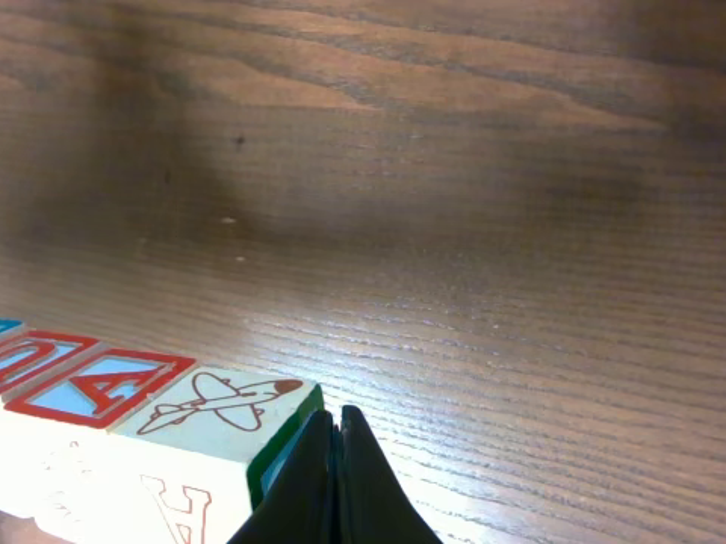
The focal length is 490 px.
> For the log: distance between the surface at (397, 454) and the surface at (714, 460) in inches? Digits only.
4.1
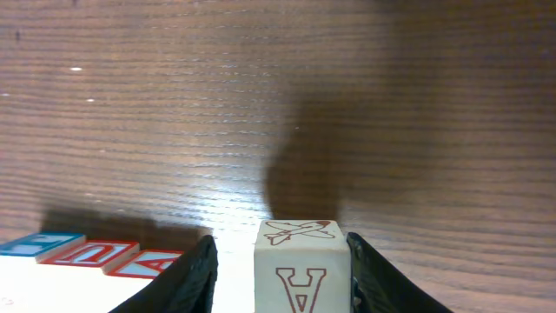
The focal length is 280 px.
> For the log: distance between the surface at (23, 267) and the surface at (495, 254) in inches? Digits only.
8.0
